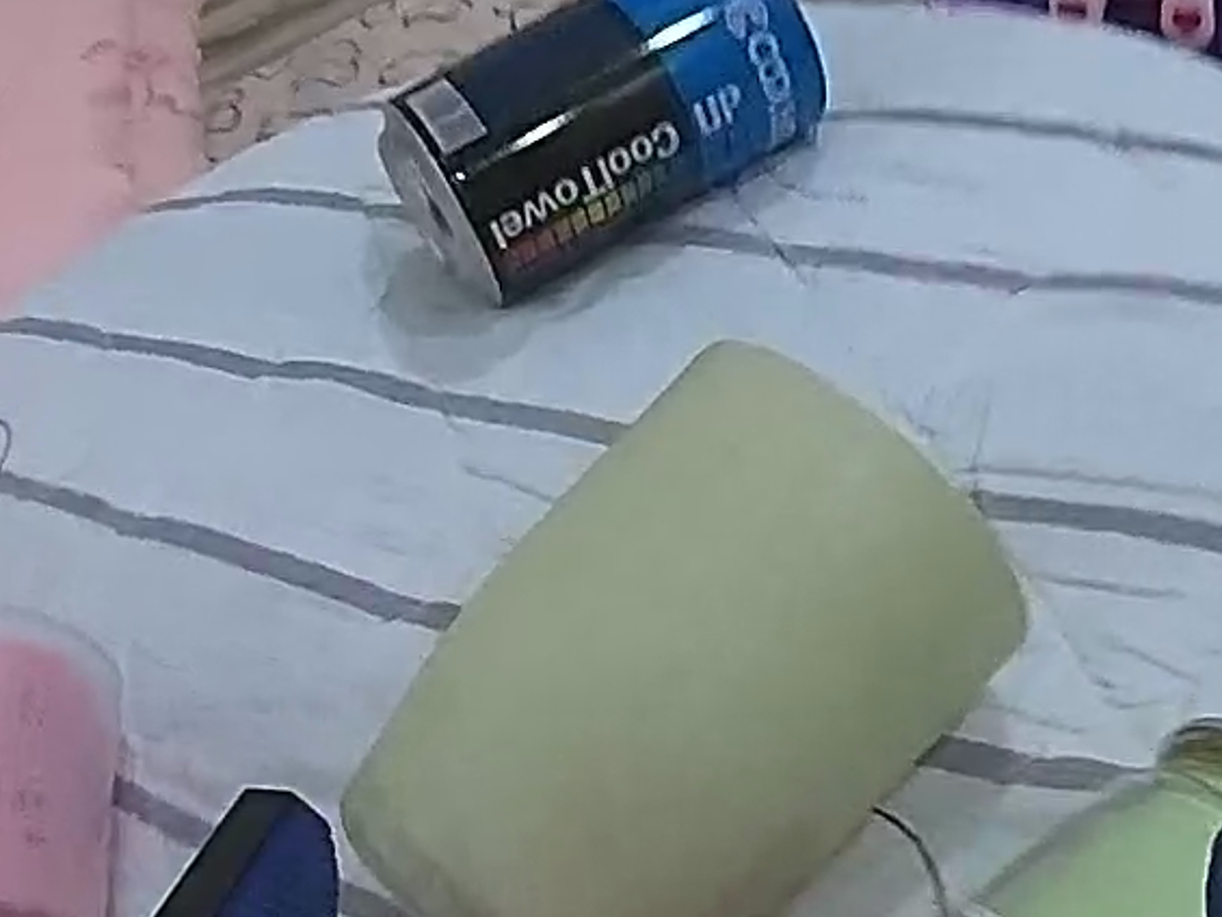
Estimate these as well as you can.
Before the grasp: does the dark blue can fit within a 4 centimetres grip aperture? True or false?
false
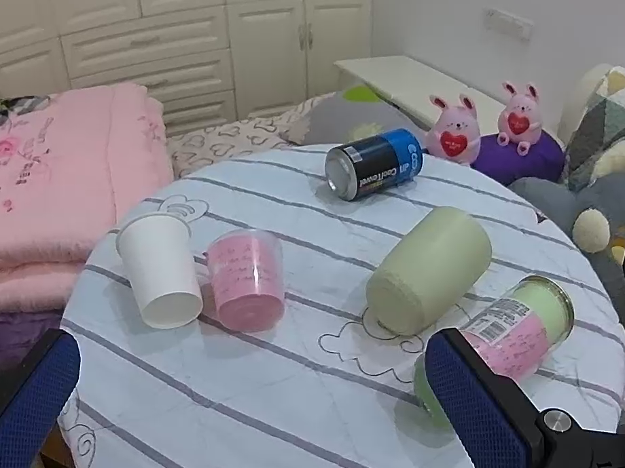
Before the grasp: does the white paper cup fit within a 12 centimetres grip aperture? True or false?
true
